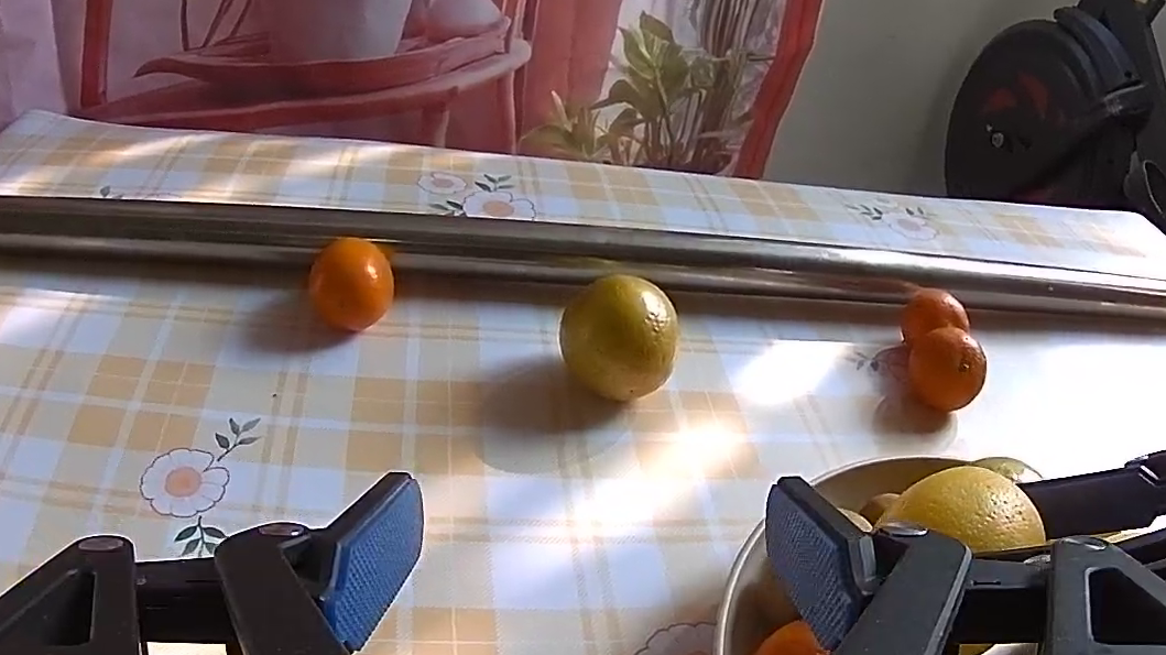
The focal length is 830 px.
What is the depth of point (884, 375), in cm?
37.1
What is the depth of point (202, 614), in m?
0.09
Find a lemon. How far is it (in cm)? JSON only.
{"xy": [620, 328], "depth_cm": 30.5}
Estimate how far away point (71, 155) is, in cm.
41.3
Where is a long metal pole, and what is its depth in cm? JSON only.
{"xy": [516, 253], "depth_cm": 36.6}
